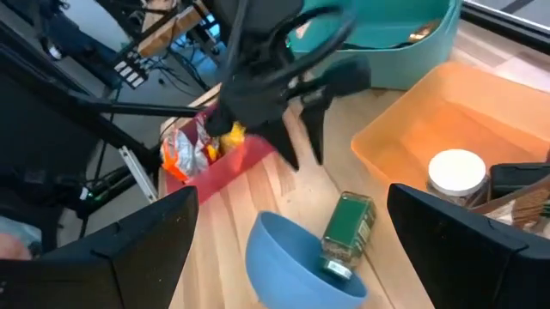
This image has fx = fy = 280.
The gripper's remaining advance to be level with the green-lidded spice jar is two hundred two millimetres.
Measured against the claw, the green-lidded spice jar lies right.
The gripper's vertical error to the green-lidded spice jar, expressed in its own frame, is one hundred forty-seven millimetres down.
